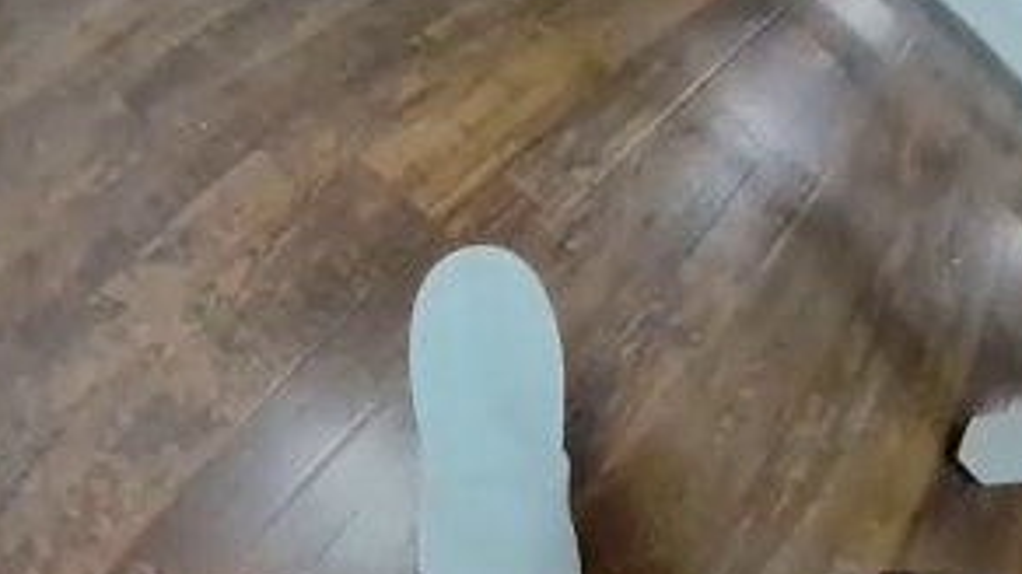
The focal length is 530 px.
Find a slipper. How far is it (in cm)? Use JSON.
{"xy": [495, 463], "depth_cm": 37.9}
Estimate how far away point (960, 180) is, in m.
0.64
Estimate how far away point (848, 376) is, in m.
0.49
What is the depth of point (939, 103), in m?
0.68
